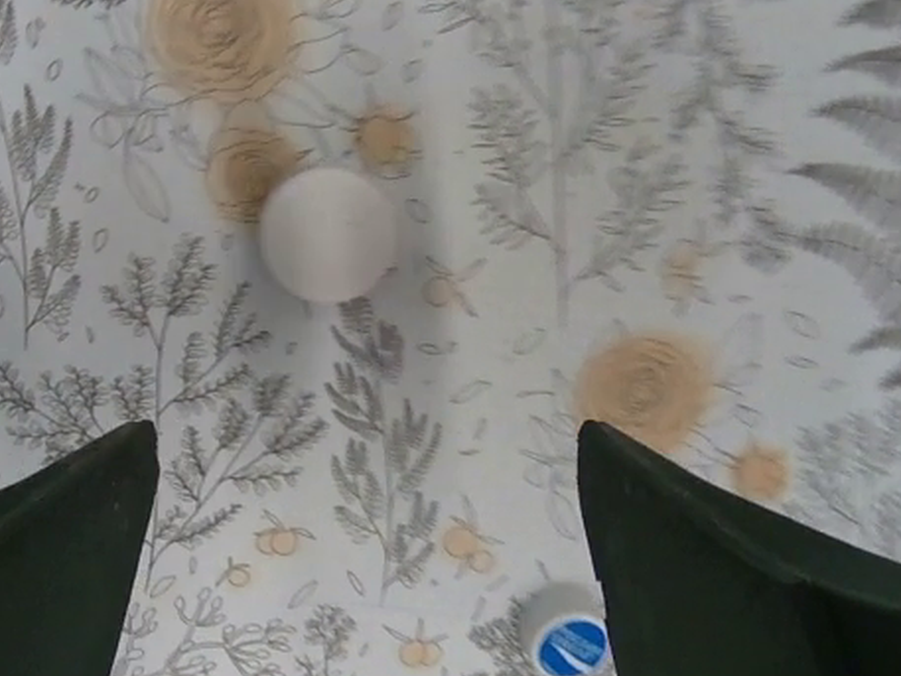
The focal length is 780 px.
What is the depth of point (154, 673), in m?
0.271
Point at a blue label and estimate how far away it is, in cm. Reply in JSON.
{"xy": [574, 647], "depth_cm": 26.4}
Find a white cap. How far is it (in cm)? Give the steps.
Pixel: (328, 227)
Opposite edges: (259, 235), (395, 235)
Size in pixels = 395 - 259 = 136 px
True size ~ 4.0 cm
Depth = focal length * true size / size in pixels = 780 * 4.0 / 136 = 22.9 cm
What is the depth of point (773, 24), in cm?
22.1
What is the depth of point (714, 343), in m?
0.250
